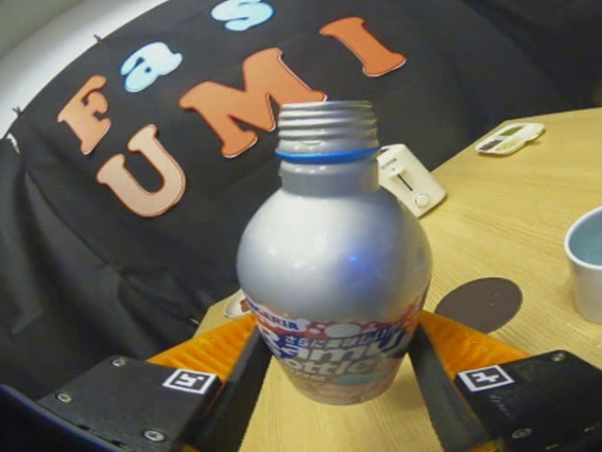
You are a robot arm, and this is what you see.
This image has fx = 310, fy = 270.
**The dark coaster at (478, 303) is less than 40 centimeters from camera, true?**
yep

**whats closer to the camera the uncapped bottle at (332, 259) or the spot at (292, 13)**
the uncapped bottle at (332, 259)

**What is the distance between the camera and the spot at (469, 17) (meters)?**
0.51 meters

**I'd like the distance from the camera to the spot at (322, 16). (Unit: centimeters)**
57 centimeters

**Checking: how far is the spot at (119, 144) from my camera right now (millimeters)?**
701 millimeters

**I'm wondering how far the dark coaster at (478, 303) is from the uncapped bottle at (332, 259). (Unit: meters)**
0.21 meters

